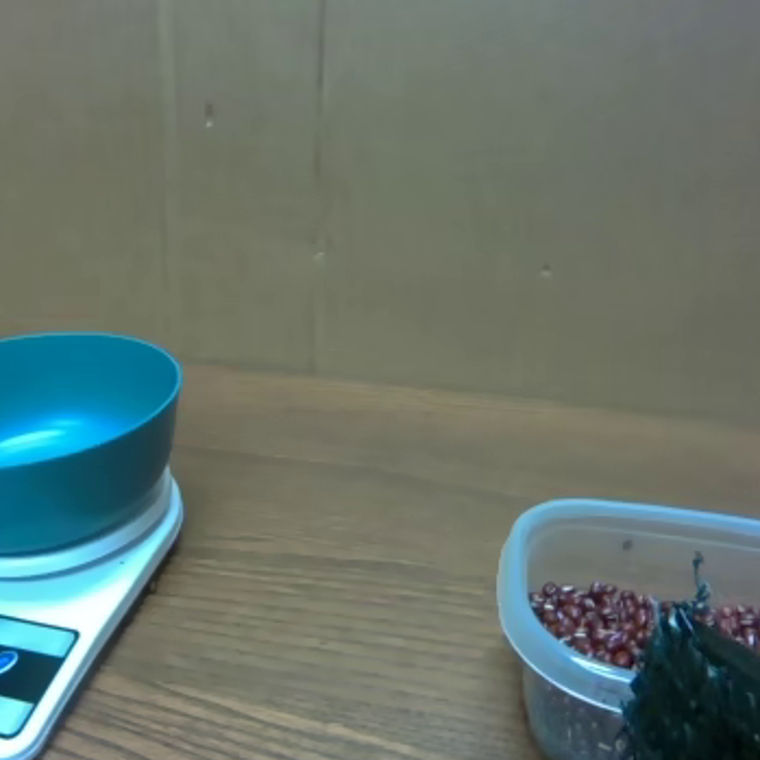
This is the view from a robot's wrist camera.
Assuming the white scale located at <94, 617> stays put, should the empty light blue bowl located at <20, 436> be carried down or up in the picture to reach it?
down
Is the empty light blue bowl located at <20, 436> positioned right of where the gripper is?
no
Should the robot shift its gripper right or left to close the space between the gripper and the white scale located at <94, 617>?
left
